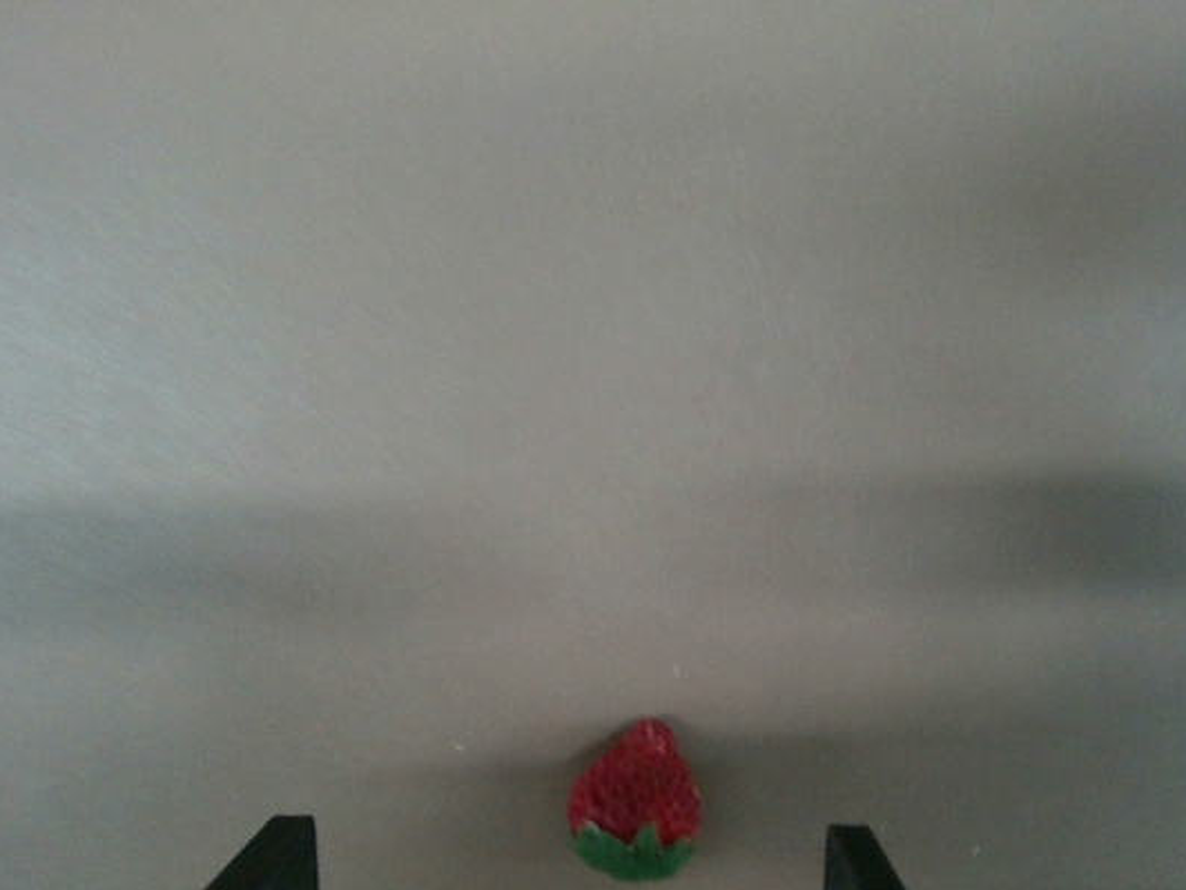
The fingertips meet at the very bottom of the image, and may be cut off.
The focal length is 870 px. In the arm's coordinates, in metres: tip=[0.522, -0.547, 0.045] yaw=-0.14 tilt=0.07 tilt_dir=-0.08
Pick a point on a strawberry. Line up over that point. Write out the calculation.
Strawberry: at (636, 815)
Where the gripper would land: (571, 790)
Error right in the picture ≈ 0.015 m
Error up in the picture ≈ -0.004 m
Picture right, in the arm's axes = (cos(yaw), sin(yaw)) = (cos(-0.14), sin(-0.14)) = (0.990, -0.140)
Picture up, in the arm's axes = (-sin(yaw), cos(yaw)) = (0.140, 0.990)
Move = error right * picture right + error up * picture up = 0.015 * (0.990, -0.140) + (-0.004) * (0.140, 0.990) = (0.014, -0.006) m
Goal = tip + move = (0.522, -0.547) + (0.014, -0.006) = (0.536, -0.553) m
Length of the move = sqrt(0.014^2 + (-0.006)^2) = 0.015 m
Lined up already (within 0.02 m)? 0.015 < 0.02, so yes
